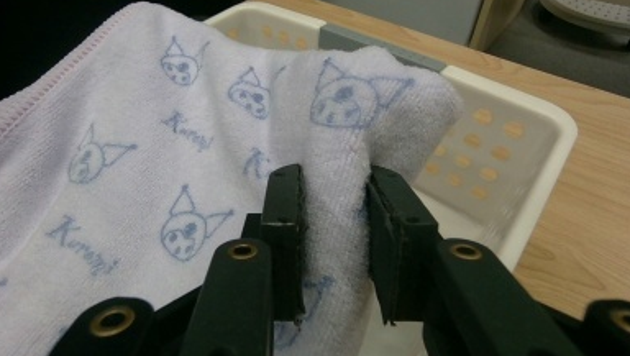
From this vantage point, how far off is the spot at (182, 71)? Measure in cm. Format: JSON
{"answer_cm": 14.4}
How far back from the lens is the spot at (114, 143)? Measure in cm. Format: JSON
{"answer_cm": 12.7}
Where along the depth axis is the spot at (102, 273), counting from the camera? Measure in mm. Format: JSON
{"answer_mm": 104}
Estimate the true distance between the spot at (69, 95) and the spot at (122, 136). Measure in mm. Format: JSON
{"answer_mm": 31}
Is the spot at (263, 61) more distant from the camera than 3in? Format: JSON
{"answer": true}
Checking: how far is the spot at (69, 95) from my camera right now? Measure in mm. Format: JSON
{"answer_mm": 134}
